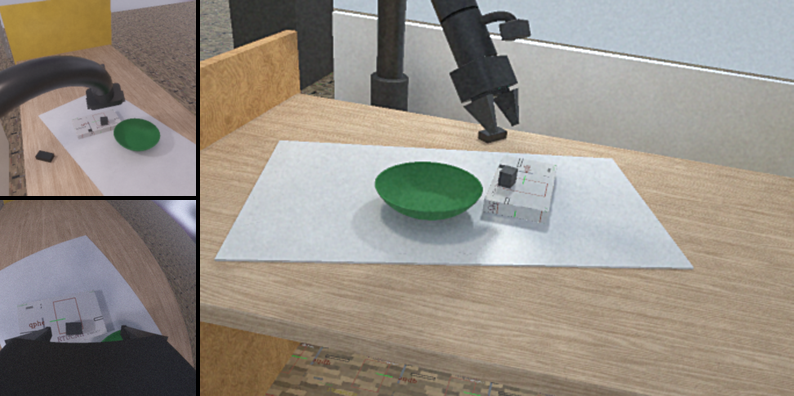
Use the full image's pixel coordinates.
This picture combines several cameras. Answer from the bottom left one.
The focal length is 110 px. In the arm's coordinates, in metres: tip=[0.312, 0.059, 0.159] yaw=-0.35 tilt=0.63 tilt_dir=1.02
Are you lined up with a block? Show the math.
Block: at (74, 328)
Spot straight below the gripper: (79, 334)
Offset right in the picture ≈ -0.011 m
Offset up in the picture ≈ 0.010 m
Picture right, in the arm's axes = (cos(yaw), sin(yaw)) = (cos(-0.35), sin(-0.35)) = (0.939, -0.343)
Picture up, in the arm's axes = (-sin(yaw), cos(yaw)) = (0.343, 0.939)
Move = offset right × picture right + offset up × picture up = -0.011 × (0.939, -0.343) + 0.010 × (0.343, 0.939) = (-0.007, 0.013) m
Goal = tip + move = (0.312, 0.059) + (-0.007, 0.013) = (0.305, 0.072) m
Length of the move = √((-0.007)² + 0.013²) = 0.015 m
Lined up (within 0.02 m)? 0.015 < 0.02, so yes
